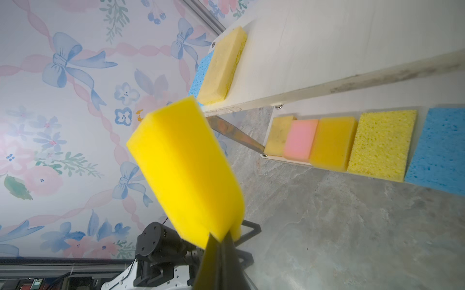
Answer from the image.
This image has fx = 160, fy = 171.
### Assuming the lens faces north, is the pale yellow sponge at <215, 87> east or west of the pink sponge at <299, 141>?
west

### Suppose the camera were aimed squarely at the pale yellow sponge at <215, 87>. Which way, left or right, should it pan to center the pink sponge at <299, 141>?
right

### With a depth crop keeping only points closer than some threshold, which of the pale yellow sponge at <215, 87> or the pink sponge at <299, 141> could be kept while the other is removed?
the pale yellow sponge

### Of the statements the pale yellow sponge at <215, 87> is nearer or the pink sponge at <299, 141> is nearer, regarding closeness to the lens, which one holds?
the pale yellow sponge is nearer

